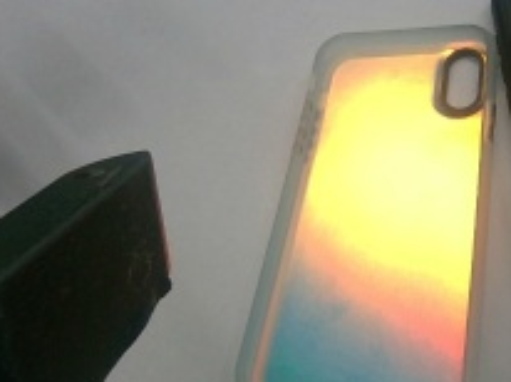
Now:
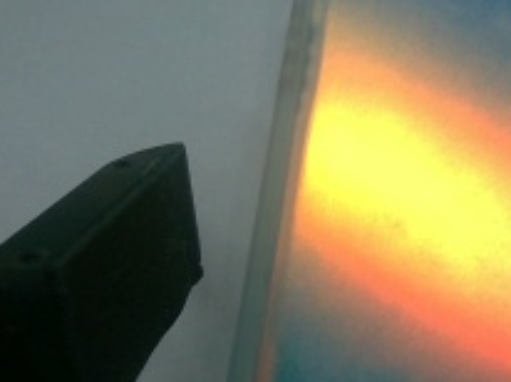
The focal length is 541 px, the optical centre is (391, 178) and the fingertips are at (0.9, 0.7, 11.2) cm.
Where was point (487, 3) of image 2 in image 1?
[417, 101]
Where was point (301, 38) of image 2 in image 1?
[309, 120]
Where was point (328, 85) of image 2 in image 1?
[324, 146]
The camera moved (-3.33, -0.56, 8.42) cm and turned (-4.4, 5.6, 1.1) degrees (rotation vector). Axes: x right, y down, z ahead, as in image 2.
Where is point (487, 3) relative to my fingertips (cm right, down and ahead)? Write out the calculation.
Same point in image 1: (417, 101)
Lens distortion: small
Without the rotation = (417, 101) rotated by (4.4, -5.6, -1.1) degrees = (362, 58)
Shift in x = 362 - 487 = -125 px
Pixels from centre = 362 - 391 = -29 px
Depth = (focal length * move right - pixels from centre * move ahead) / shift = (541 * (-3.33) - (-29) * 8.42) / (-125) = (-1801.53 - (-244.18)) / (-125) = -1557.35 / (-125) = 12.5 cm
Right of the camera = (x - centre x) * depth / focal length = (487 - 391) * 12.5 / 541 = 2.2 cm
Down from the camera = (y - centre y) * depth / focal length = (3 - 178) * 12.5 / 541 = -4.0 cm
From the fingertips = (right, down, depth) - fingertips = (2.2, -4.0, 12.5) - (0.9, 0.7, 11.2) = (1.3, -4.7, 1.3) cm
Between the fingers? no
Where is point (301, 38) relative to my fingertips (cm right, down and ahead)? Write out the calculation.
Same point in image 1: (309, 120)
Lens distortion: small
Without the rotation = (309, 120) rotated by (4.4, -5.6, -1.1) degrees = (251, 78)
Shift in x = 251 - 301 = -50 px
Pixels from centre = 251 - 391 = -140 px
Depth = (focal length * move right - pixels from centre * move ahead) / shift = (541 * (-3.33) - (-140) * 8.42) / (-50) = (-1801.53 - (-1178.8)) / (-50) = -622.73 / (-50) = 12.5 cm
Right of the camera = (x - centre x) * depth / focal length = (301 - 391) * 12.5 / 541 = -2.1 cm
Down from the camera = (y - centre y) * depth / focal length = (38 - 178) * 12.5 / 541 = -3.2 cm
From the fingertips = (right, down, depth) - fingertips = (-2.1, -3.2, 12.5) - (0.9, 0.7, 11.2) = (-3.0, -3.9, 1.3) cm
Between the fingers? no
